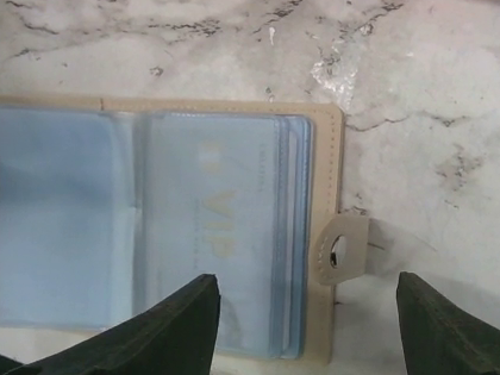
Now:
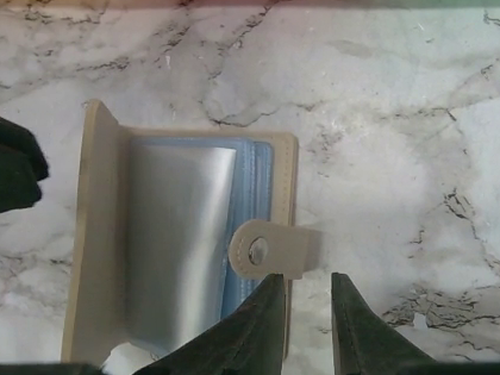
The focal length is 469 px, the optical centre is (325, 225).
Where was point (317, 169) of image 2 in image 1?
[445, 197]
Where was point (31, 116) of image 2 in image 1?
[82, 73]
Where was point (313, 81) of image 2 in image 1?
[458, 91]
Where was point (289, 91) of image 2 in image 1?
[425, 97]
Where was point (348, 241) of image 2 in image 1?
[469, 285]
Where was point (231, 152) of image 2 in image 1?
moved
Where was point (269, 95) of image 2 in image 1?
[398, 99]
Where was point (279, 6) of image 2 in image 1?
out of view
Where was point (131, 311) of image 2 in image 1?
hidden
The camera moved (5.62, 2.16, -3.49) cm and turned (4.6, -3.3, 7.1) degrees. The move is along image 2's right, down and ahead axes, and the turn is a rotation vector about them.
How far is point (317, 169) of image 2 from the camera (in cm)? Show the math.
Same point in image 1: (445, 197)
Lens distortion: small
With the camera's turn undone = (445, 197) rotated by (-4.6, 3.3, -7.1) degrees = (472, 218)
Parallax in x = 472 − 317 = 155 px
Pixels from centre = 472 − 325 = 147 px
Depth = (focal length × move right − pixels from centre × move ahead) ÷ parallax = (469 × 5.62 − 147 × (-3.49)) ÷ 155 = (2635.78 − (-513.03)) ÷ 155 = 3148.81 ÷ 155 = 20.3 cm
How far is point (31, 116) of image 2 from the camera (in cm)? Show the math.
Same point in image 1: (82, 73)
Lens distortion: small
With the camera's turn undone = (82, 73) rotated by (-4.6, 3.3, -7.1) degrees = (106, 145)
Parallax in x = 106 − 31 = 75 px
Pixels from centre = 106 − 325 = -219 px
Depth = (focal length × move right − pixels from centre × move ahead) ÷ parallax = (469 × 5.62 − (-219) × (-3.49)) ÷ 75 = (2635.78 − 764.31) ÷ 75 = 1871.47 ÷ 75 = 25.0 cm
